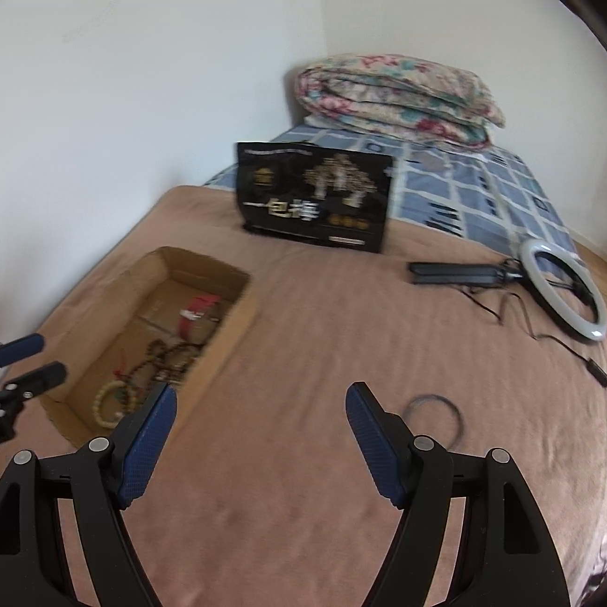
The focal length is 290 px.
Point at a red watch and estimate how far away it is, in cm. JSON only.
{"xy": [201, 304], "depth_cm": 29.9}
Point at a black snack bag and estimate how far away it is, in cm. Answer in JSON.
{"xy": [302, 193], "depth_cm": 39.3}
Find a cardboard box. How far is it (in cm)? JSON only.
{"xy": [138, 310], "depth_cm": 38.3}
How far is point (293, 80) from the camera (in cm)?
84.9
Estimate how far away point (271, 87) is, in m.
0.762
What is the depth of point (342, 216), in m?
0.386
